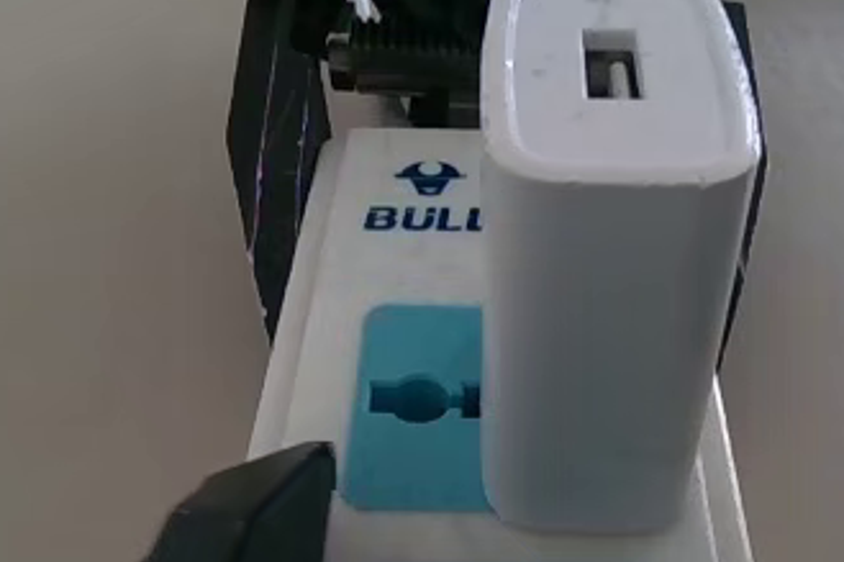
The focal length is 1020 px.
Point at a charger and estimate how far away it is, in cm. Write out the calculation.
Position in the image: (619, 268)
Endpoints: (486, 251), (745, 251)
Apparent size = 745 - 486 = 259 px
True size ~ 2.2 cm
Distance from the camera = focal length * true size / apparent size = 1020 * 2.2 / 259 = 8.7 cm
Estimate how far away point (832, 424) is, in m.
0.174
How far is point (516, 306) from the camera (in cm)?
8.6
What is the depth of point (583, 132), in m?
0.081
